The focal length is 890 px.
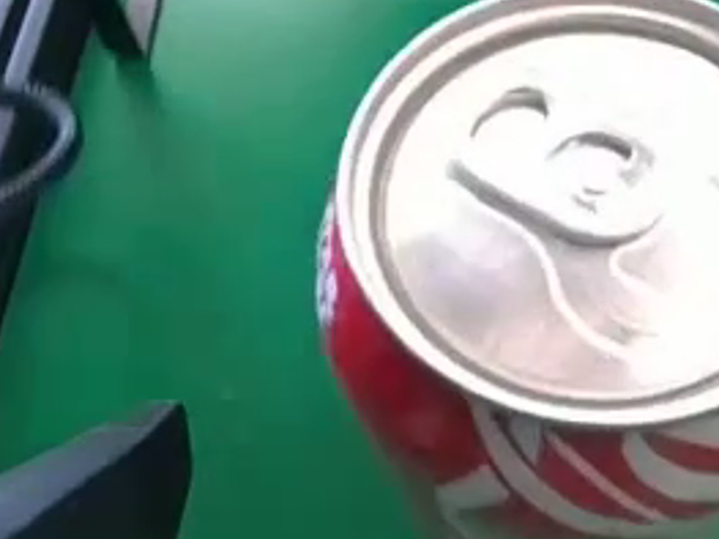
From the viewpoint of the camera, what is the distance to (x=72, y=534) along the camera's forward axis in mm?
81

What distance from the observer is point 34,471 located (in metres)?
0.086

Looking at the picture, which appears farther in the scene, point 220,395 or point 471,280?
point 220,395

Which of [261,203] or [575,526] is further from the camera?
[261,203]

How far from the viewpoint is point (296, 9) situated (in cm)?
27.3

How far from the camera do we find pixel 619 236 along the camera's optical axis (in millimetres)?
86

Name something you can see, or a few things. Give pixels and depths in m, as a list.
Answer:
- red canned beverage [594,307]: 0.085 m

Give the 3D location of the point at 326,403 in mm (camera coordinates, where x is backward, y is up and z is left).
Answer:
(-215, -32, 7)

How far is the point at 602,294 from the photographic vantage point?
0.086m

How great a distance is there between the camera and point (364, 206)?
9.3cm

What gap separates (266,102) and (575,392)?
0.192 meters

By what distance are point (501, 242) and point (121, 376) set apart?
15.9 centimetres

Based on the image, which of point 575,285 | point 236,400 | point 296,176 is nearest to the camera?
point 575,285

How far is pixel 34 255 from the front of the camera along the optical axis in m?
0.247

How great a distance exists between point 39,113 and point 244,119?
0.054 metres

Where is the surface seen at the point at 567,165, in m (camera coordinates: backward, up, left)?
(-0.091, 0.011, -0.022)

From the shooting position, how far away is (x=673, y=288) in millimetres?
85

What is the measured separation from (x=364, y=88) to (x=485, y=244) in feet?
0.568
